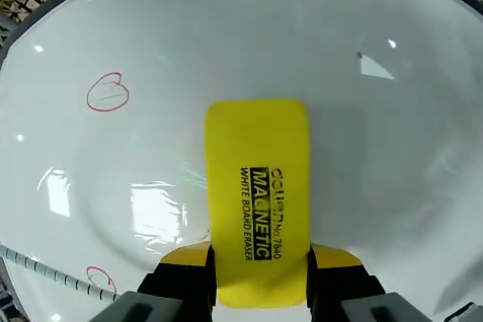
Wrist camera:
Question: Not the length, the width: how wide is the yellow eraser (millimeters)? Digits only.
Answer: 42

